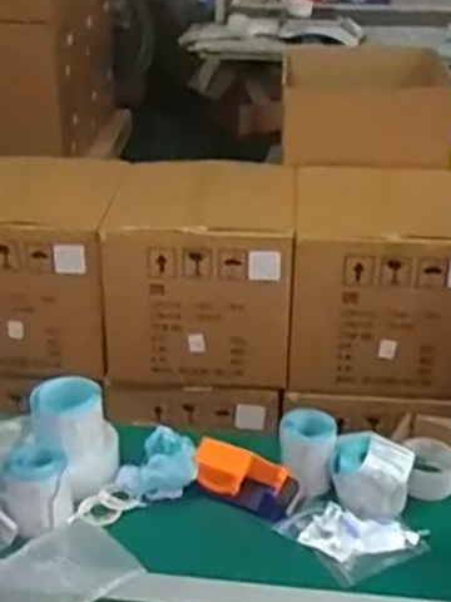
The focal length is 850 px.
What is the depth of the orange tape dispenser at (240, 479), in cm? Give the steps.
Edges: (194, 456), (296, 499)
Actual size ~ 15.4 cm
Size in the image = sqrt((296 - 194)**2 + (499 - 456)**2) = 111 px
Depth = focal length * actual size / size in the image = 850 * 15.4 / 111 = 117.9 cm
